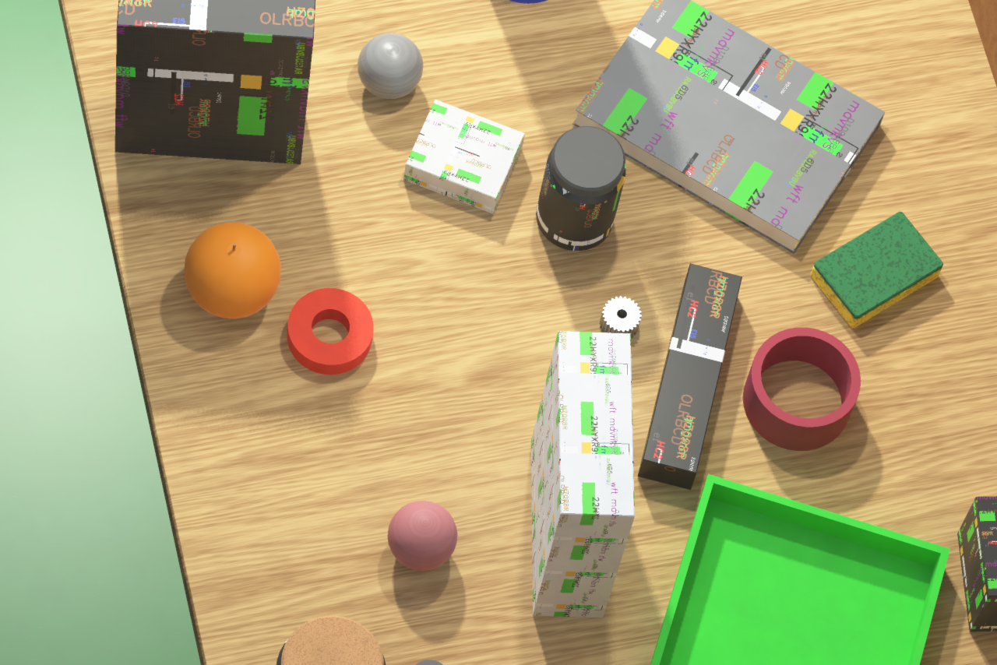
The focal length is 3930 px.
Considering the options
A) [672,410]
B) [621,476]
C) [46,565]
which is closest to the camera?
[621,476]

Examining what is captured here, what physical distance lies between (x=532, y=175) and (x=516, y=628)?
419 millimetres

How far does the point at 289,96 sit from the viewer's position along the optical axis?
3.253 meters

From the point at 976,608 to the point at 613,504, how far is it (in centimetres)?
36.4

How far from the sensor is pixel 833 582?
127.14 inches

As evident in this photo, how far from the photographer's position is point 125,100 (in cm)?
326.4

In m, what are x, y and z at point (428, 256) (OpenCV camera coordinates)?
(-0.059, -0.064, 3.330)

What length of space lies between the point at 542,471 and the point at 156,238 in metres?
0.407

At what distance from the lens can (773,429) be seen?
3262 mm

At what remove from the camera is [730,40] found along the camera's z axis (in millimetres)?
3423

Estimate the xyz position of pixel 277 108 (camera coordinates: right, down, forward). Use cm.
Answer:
(-18.4, -18.6, 327.1)

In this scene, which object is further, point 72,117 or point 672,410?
point 72,117

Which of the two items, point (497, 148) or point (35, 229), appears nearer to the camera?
point (497, 148)

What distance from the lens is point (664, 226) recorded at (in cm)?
336.5

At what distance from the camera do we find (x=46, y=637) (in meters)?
4.130

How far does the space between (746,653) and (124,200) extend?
652mm

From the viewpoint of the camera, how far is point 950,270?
3372 mm
